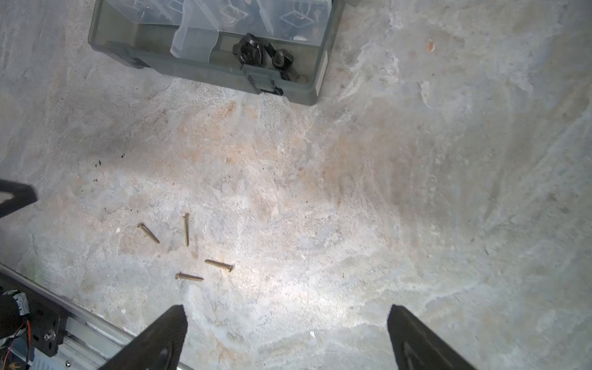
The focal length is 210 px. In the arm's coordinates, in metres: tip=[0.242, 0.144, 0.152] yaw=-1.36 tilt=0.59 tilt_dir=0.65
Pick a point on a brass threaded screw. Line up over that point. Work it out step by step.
Brass threaded screw: pixel (216, 264)
Where the gripper would land: (319, 255)
Offset right in the image: about -0.129 m
Offset up in the image: about -0.015 m
Image right, in the arm's axes = (cos(yaw), sin(yaw)) = (cos(-1.36), sin(-1.36)) = (0.209, -0.978)
Image up, in the arm's axes = (-sin(yaw), cos(yaw)) = (0.978, 0.209)
Move = offset right * image right + offset up * image up = -0.129 * (0.209, -0.978) + (-0.015) * (0.978, 0.209) = (-0.042, 0.123) m
Target = tip + move = (0.242, 0.144) + (-0.042, 0.123) = (0.200, 0.267) m
Distance to move = sqrt((-0.042)^2 + 0.123^2) = 0.130 m
Lined up before moving (within 0.02 m)? 0.130 >= 0.02, so no
